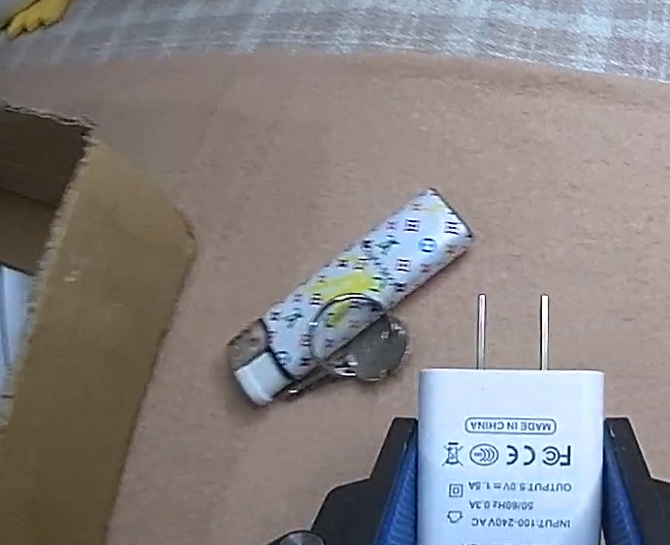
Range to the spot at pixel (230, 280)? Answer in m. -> 0.204 m
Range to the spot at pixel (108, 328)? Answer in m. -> 0.173 m
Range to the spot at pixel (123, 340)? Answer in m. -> 0.182 m
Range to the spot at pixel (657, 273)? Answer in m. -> 0.154 m
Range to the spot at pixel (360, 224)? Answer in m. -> 0.194 m
